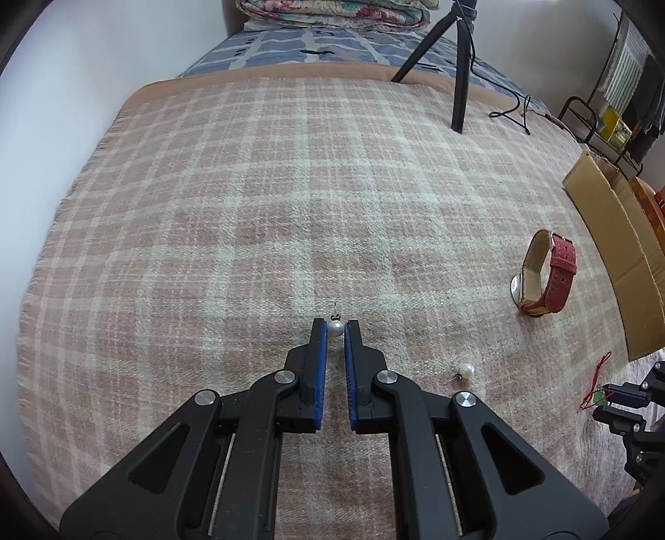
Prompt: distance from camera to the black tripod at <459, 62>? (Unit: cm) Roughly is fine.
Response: 21

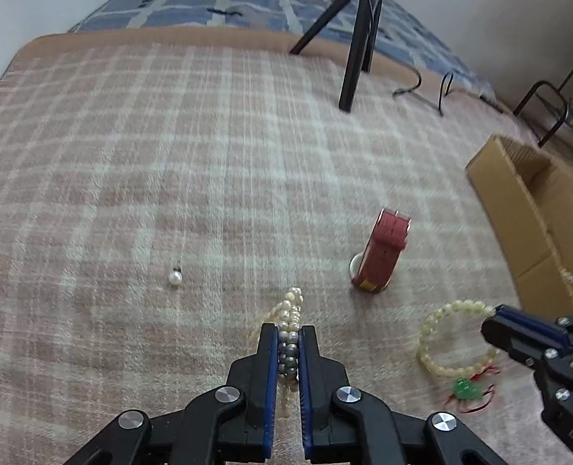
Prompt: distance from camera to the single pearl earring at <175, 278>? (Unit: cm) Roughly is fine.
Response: 18

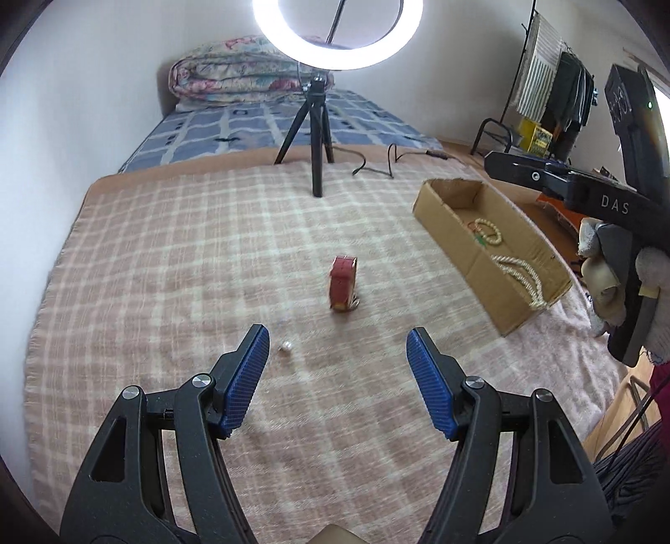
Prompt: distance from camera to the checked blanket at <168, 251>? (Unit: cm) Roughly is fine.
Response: 29

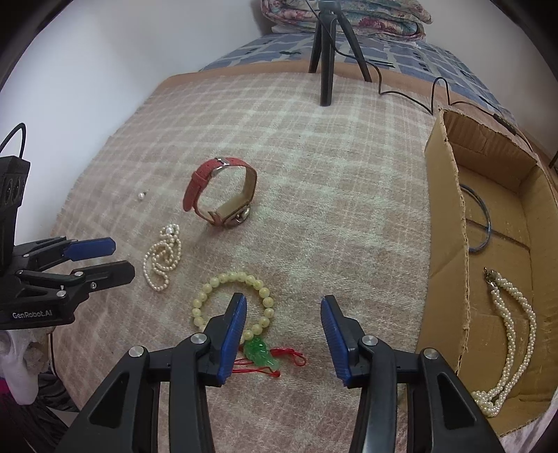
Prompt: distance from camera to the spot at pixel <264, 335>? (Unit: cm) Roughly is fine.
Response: 14

